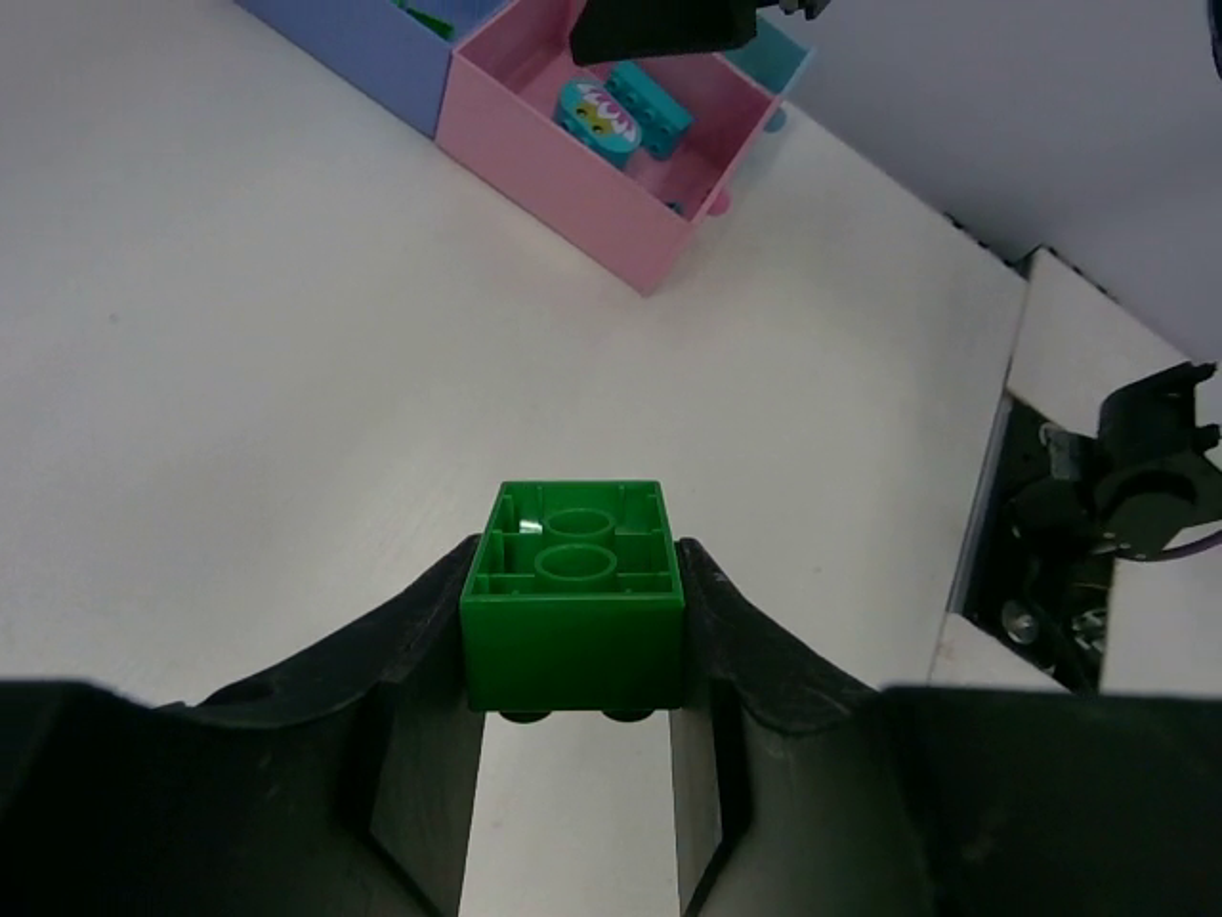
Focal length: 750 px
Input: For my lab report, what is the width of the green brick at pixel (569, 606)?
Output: 31 millimeters
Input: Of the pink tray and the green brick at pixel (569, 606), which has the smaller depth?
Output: the green brick
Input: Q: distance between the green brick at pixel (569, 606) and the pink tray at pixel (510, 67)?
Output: 485 millimeters
